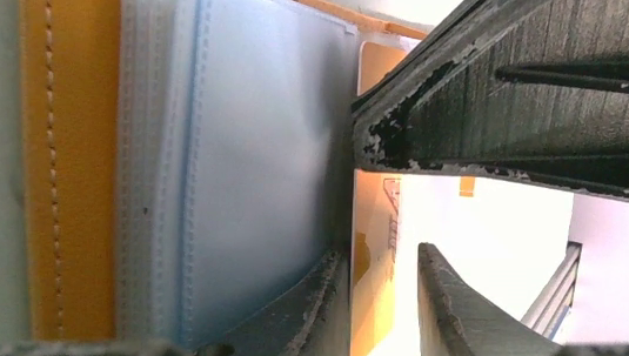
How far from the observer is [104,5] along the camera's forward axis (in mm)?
88

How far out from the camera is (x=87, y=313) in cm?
9.3

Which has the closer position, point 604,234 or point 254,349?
point 254,349

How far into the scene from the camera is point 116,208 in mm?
94

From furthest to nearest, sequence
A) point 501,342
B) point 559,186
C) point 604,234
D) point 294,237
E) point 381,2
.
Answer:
point 604,234, point 381,2, point 294,237, point 559,186, point 501,342

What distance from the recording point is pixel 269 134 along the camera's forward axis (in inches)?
4.31

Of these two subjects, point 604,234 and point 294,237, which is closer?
point 294,237

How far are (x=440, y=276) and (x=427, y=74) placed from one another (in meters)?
0.044

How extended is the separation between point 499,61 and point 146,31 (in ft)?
0.205

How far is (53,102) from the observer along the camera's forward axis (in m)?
0.084

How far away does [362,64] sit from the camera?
5.38 inches

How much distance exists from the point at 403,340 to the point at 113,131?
155mm

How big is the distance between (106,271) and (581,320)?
0.606 meters

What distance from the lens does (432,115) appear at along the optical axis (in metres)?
0.101

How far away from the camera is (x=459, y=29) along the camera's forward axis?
95 mm

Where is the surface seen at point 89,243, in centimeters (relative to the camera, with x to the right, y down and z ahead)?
(-3.8, 1.1, 9.2)

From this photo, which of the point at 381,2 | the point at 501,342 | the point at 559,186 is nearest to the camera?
the point at 501,342

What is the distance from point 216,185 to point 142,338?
31 mm

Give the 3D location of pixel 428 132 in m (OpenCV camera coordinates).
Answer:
(0.024, -0.010, 0.103)

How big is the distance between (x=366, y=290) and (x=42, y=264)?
0.087 meters

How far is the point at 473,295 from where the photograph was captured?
9.7 cm

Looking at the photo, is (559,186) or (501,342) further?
(559,186)

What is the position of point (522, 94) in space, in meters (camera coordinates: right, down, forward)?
(0.041, -0.017, 0.095)
